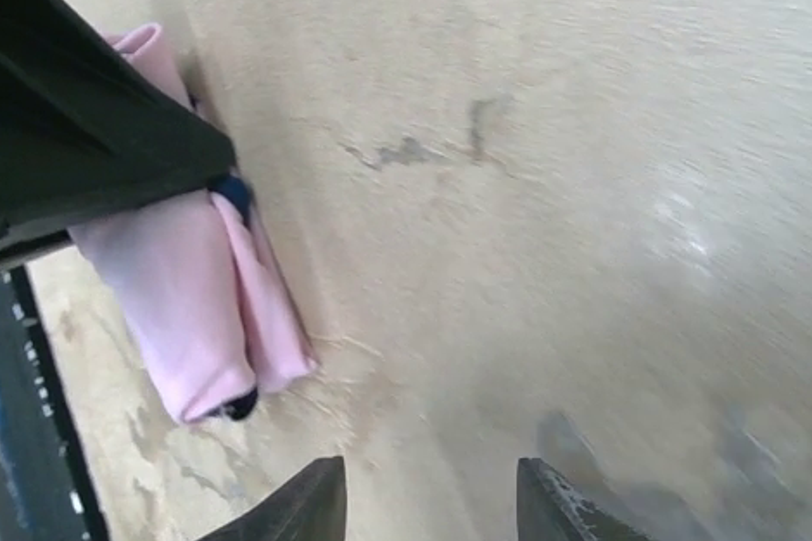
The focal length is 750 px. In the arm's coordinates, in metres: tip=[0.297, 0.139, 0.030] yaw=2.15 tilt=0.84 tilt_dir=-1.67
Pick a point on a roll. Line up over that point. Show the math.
Roll: at (190, 292)
Going straight down, the gripper lands at: (505, 425)
Offset right in the picture ≈ -0.079 m
Offset up in the picture ≈ 0.022 m
Picture right, in the arm's axes = (cos(yaw), sin(yaw)) = (cos(2.15), sin(2.15)) = (-0.547, 0.837)
Picture up, in the arm's axes = (-sin(yaw), cos(yaw)) = (-0.837, -0.547)
Move = offset right × picture right + offset up × picture up = -0.079 × (-0.547, 0.837) + 0.022 × (-0.837, -0.547) = (0.025, -0.078) m
Goal = tip + move = (0.297, 0.139) + (0.025, -0.078) = (0.322, 0.061) m
Length of the move = √(0.025² + (-0.078)²) = 0.082 m
Lined up before the move (within 0.02 m)? 0.082 ≥ 0.02, so no
